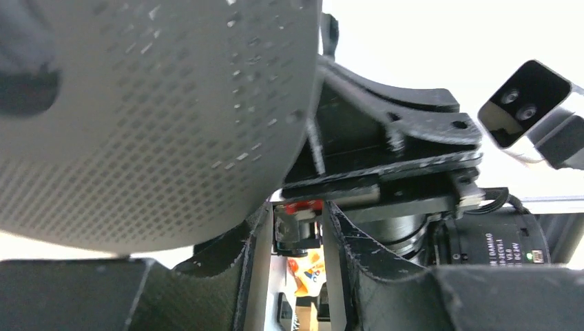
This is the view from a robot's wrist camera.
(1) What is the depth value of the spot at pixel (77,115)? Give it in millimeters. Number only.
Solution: 85
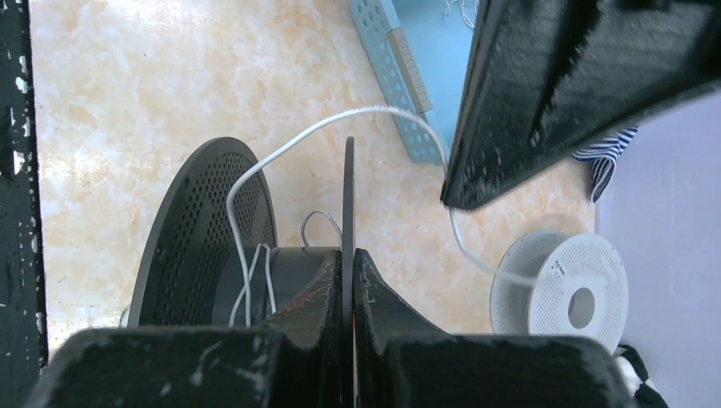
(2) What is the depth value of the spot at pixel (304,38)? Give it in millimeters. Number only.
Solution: 380
